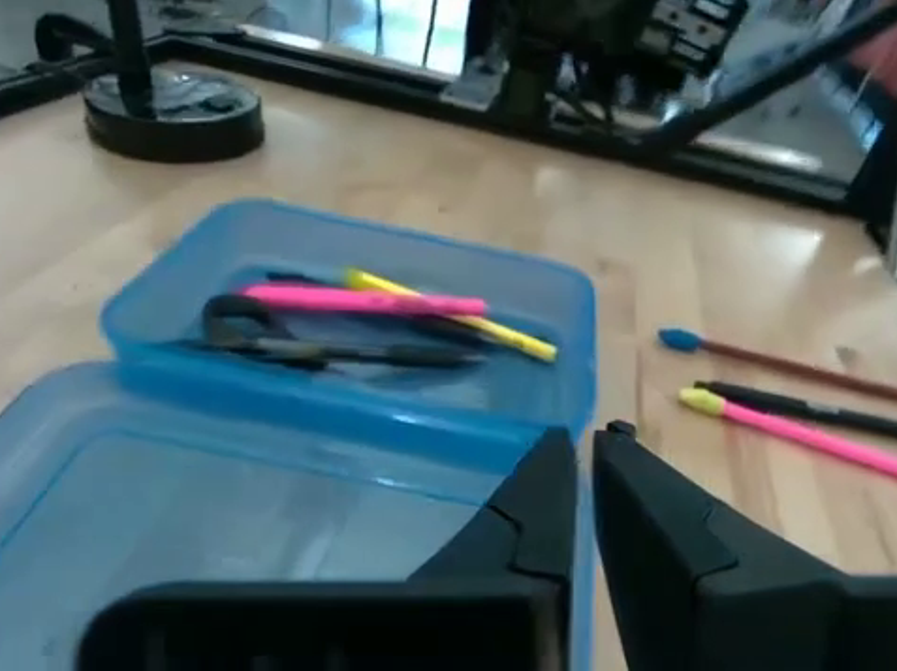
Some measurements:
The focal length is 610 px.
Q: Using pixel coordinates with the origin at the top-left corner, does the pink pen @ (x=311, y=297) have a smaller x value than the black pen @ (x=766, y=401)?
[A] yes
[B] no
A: [A] yes
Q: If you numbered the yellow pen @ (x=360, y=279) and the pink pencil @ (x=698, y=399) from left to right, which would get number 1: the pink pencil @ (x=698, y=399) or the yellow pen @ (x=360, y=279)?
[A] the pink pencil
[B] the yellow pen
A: [B] the yellow pen
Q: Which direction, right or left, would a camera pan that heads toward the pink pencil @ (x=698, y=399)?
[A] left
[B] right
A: [B] right
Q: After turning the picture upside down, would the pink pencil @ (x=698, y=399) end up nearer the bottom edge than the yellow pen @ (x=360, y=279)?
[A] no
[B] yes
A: [A] no
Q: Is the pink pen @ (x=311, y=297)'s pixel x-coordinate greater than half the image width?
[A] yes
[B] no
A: [B] no
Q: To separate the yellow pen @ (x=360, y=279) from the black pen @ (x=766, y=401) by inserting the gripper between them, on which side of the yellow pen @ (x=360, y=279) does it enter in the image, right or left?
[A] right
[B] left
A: [A] right
